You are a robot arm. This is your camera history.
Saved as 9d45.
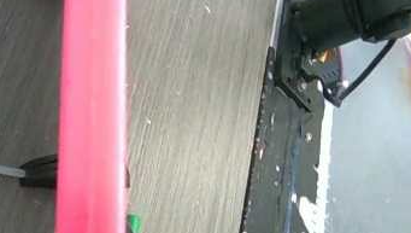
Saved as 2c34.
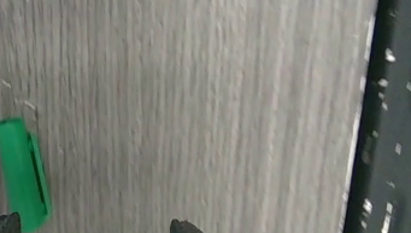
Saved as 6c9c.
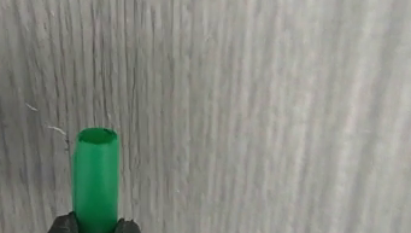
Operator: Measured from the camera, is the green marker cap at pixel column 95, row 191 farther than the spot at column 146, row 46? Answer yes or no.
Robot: No.
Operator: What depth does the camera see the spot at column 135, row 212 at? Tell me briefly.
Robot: Roughly 170 mm.
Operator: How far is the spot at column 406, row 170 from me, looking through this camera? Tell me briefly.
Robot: It's about 171 mm away.
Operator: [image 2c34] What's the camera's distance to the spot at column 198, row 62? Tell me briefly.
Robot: Estimated at 186 mm.
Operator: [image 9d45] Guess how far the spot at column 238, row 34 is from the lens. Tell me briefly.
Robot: Approximately 552 mm.
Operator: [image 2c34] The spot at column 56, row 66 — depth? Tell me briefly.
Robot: 179 mm, roughly.
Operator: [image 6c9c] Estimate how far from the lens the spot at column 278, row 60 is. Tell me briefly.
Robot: It's 156 mm away.
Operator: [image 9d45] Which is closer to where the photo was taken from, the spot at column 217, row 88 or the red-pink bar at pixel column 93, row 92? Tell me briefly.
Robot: Looks like the red-pink bar at pixel column 93, row 92.
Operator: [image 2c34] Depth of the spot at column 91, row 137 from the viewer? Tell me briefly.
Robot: 186 mm.
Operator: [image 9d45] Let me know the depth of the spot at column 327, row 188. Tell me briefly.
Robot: 607 mm, roughly.
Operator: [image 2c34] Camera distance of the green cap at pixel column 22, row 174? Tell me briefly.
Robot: Close to 177 mm.
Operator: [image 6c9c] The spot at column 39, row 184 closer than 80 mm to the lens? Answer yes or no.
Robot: No.
